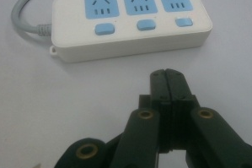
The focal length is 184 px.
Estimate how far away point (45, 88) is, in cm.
17.8
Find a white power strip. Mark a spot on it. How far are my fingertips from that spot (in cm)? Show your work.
Where the fingertips would meet: pixel (163, 83), depth ≈ 11.2 cm
White power strip: pixel (133, 22), depth ≈ 19.1 cm
Ahead = object depth - fingertip depth = 19.1 - 11.2 = 7.9 cm
Right of the fingertips ≈ -2.5 cm
Down from the fingertips ≈ -5.9 cm
Straight-line distance = √(ahead² + right² + down²) = √(7.9² + (-2.5)² + (-5.9)²) = 10.2 cm
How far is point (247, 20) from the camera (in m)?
0.26
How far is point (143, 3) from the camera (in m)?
0.21
